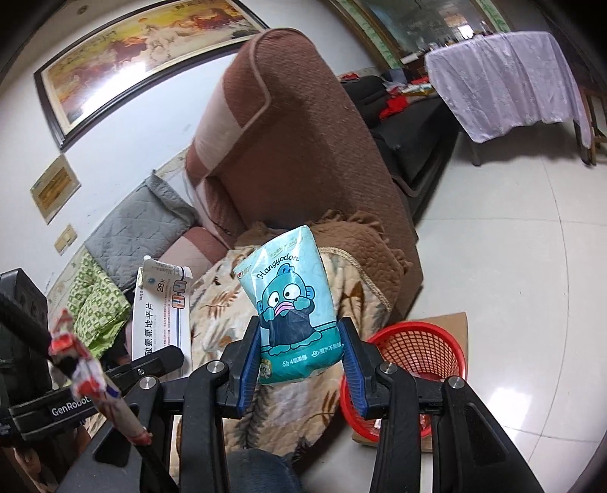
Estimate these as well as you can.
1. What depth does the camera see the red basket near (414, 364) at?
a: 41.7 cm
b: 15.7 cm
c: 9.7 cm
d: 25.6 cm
a: 41.7 cm
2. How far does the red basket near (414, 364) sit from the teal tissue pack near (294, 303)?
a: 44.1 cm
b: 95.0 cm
a: 44.1 cm
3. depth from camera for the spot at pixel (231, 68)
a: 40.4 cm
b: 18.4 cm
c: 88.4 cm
a: 40.4 cm
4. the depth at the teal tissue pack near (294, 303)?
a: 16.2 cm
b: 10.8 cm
b: 10.8 cm
